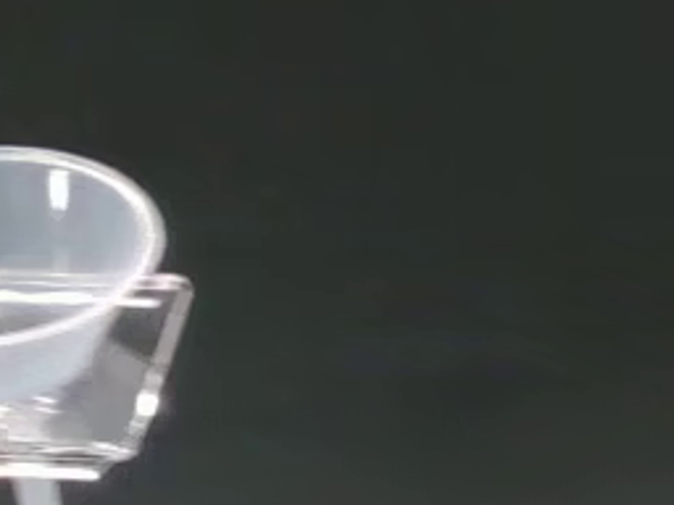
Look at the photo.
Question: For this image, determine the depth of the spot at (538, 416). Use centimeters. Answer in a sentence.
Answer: The spot at (538, 416) appears at a camera distance of 68 cm.

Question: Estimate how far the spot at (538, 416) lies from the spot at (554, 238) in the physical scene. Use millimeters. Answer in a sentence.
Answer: The 3D distance between the spot at (554, 238) and the spot at (538, 416) comes to 124 mm.

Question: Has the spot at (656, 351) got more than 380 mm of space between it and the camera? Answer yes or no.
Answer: yes

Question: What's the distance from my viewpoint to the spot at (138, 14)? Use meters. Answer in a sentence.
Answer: The spot at (138, 14) is at a depth of 0.98 m.

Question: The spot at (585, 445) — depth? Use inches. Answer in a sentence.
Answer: Relative to the camera, the spot at (585, 445) sits at a depth of 26 in.

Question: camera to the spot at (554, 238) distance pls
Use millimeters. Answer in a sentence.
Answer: From the lens, the spot at (554, 238) is about 770 mm away.

